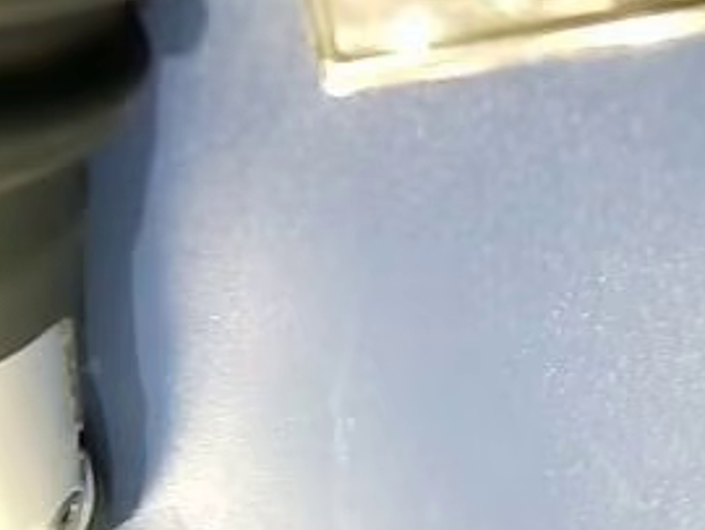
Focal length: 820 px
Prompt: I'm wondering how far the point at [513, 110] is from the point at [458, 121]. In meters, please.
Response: 0.005 m

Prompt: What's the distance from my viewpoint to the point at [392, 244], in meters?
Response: 0.089 m

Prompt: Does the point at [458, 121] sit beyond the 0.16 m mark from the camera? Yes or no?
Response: No

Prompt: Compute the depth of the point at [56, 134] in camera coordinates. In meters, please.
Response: 0.067 m

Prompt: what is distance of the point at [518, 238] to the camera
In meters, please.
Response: 0.086 m

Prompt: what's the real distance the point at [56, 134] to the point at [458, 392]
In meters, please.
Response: 0.051 m

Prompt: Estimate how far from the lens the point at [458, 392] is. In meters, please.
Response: 0.093 m

